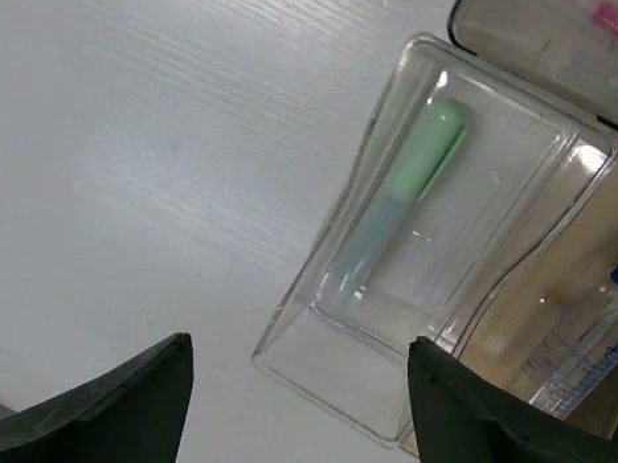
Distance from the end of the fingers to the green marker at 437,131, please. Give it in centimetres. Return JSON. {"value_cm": 14.3}
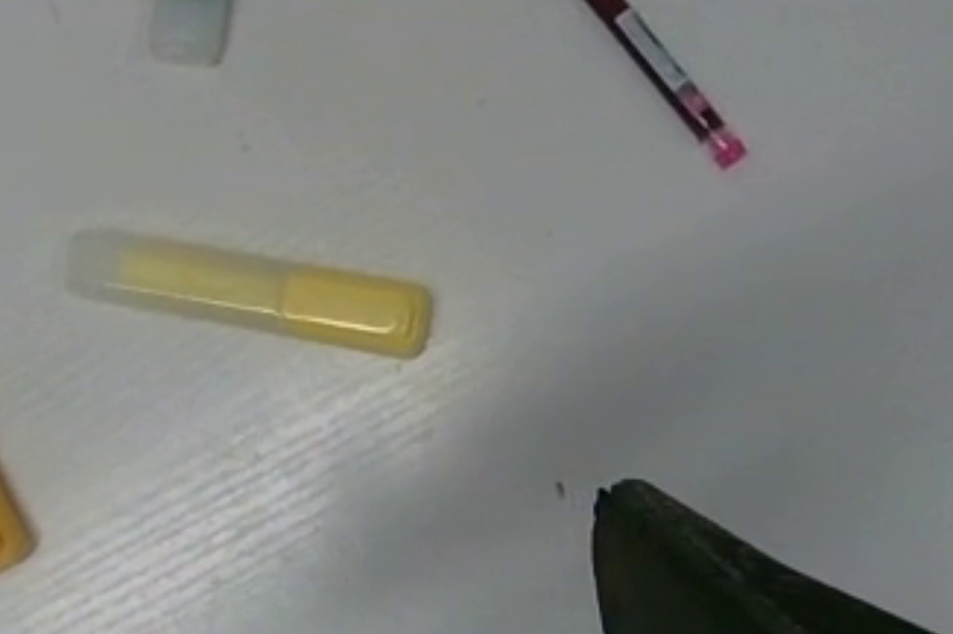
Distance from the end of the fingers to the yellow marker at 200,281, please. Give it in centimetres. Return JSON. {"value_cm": 22.5}
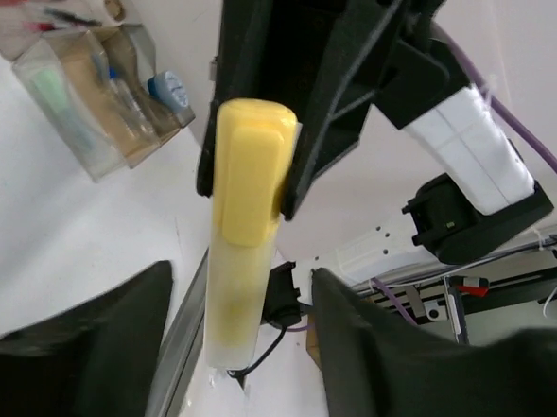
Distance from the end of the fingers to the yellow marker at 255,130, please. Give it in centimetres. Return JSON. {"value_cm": 6.1}
